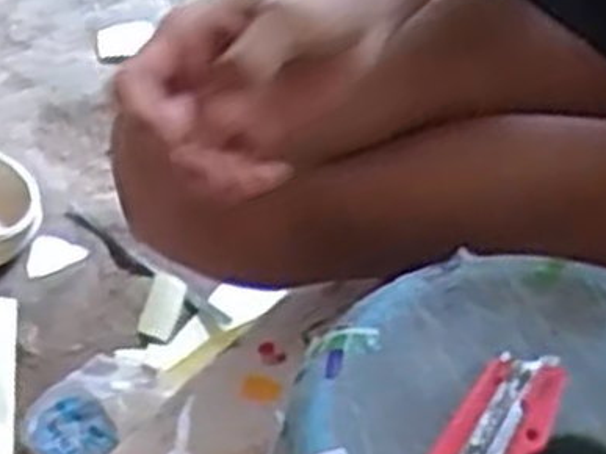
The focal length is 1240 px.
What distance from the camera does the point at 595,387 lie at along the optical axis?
535 millimetres

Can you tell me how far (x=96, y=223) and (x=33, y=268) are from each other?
0.058 meters

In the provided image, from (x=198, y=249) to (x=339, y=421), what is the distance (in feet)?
0.593

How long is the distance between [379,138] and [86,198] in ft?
0.982

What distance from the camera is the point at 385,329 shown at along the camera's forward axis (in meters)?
0.536

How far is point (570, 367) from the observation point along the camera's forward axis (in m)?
0.540

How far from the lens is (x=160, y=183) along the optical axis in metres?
0.611

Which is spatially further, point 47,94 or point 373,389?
point 47,94

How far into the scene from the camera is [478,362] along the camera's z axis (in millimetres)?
532

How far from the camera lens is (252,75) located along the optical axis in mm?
504

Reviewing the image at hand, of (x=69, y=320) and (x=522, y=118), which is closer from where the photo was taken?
(x=522, y=118)

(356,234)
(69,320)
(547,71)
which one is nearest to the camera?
(356,234)

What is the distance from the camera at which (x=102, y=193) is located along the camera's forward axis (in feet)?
3.008

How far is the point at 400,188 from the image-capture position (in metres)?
0.663

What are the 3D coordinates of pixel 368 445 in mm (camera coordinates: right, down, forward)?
(25, 85, 493)

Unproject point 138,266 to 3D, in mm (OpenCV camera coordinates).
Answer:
(-117, 29, 877)

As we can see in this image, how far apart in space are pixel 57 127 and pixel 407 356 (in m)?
0.504

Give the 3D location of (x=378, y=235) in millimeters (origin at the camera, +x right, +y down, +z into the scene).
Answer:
(40, 4, 674)

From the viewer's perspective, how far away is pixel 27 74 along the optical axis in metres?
0.985

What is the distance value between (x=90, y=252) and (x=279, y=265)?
255 mm

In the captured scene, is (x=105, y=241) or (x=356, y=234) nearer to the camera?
(x=356, y=234)

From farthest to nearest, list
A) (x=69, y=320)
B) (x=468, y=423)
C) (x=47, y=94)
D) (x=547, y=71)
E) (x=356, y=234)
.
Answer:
(x=47, y=94) > (x=69, y=320) > (x=547, y=71) > (x=356, y=234) > (x=468, y=423)

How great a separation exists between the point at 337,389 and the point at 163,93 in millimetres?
142
